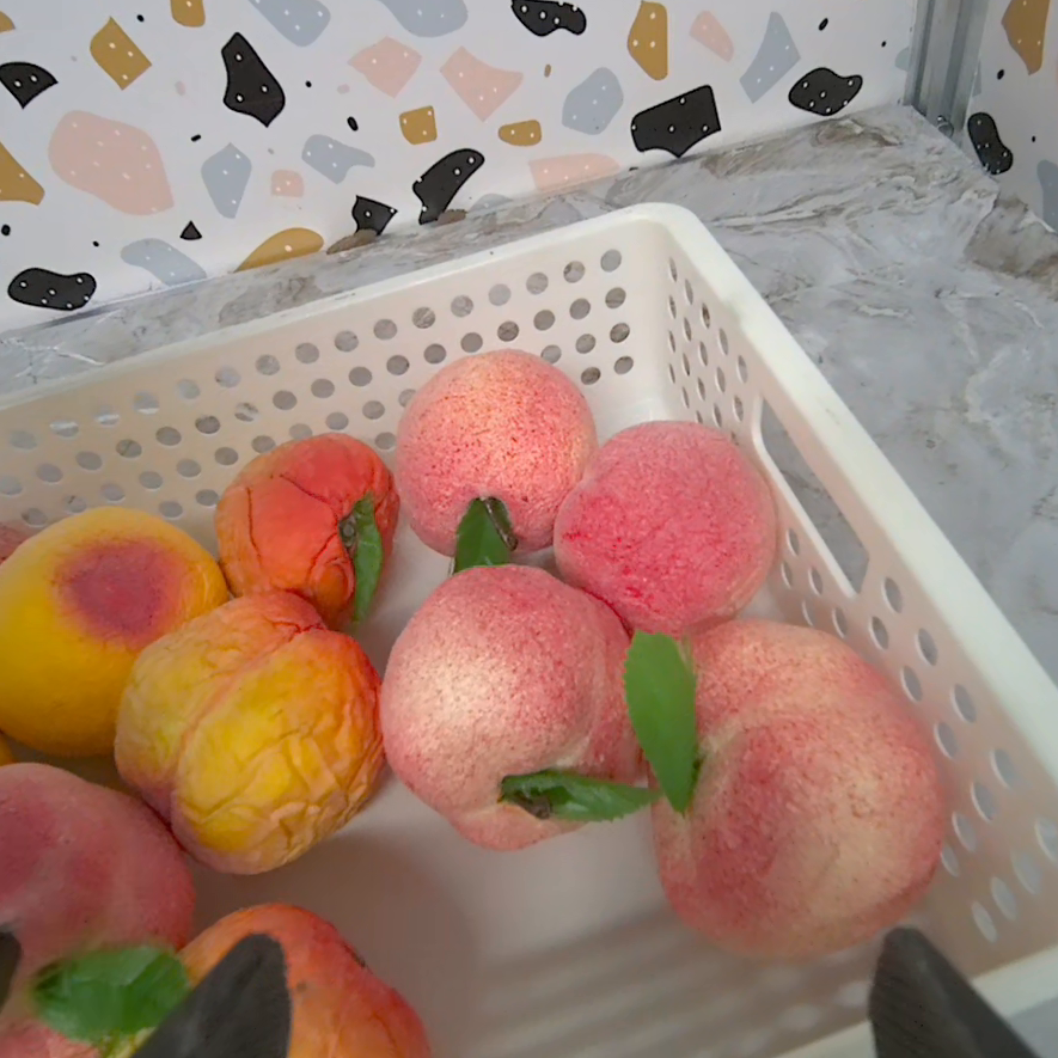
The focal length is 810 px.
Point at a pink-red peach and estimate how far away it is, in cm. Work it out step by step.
Pixel: (665, 523)
Edges: (591, 466), (757, 590)
Apparent size = sqrt((757 - 591)^2 + (590 - 466)^2) = 207 px
Real size ≈ 6.0 cm
Depth = focal length * real size / apparent size = 810 * 6.0 / 207 = 23.5 cm
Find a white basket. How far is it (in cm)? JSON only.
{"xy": [617, 1040], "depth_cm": 20.8}
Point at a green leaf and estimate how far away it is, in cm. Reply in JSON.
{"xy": [656, 672], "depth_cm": 17.6}
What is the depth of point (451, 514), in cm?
27.4
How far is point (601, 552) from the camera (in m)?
0.23
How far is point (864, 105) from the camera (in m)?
0.53
